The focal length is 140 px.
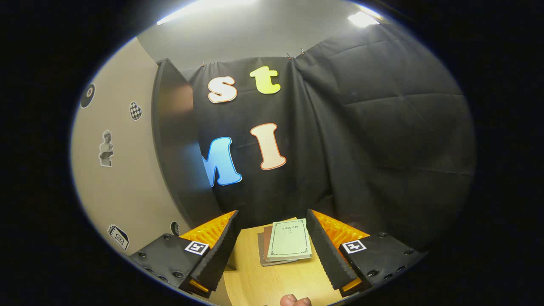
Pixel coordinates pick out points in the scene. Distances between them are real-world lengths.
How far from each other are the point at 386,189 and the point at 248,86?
1063 mm

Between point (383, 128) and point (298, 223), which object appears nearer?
point (383, 128)

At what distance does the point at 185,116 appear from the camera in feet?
1.349

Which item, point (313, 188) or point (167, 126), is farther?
point (313, 188)

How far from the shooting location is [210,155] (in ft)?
2.309

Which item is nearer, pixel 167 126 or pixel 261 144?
pixel 167 126

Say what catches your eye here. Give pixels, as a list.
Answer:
- wooden table (263,284)

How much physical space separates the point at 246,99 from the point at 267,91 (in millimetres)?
161

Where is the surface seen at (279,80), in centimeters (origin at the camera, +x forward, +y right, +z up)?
(84.1, 4.4, 62.5)

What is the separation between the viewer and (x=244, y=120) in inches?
30.78

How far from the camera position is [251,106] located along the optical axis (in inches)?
31.32

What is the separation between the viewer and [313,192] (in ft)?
2.700

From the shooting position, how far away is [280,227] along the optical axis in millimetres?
566

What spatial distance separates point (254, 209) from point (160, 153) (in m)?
0.687

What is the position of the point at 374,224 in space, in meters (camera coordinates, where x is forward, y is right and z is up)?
(0.511, 0.578, -0.441)

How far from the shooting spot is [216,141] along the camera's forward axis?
0.718 metres

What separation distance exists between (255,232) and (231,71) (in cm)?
119.9

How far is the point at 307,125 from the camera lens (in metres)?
0.813
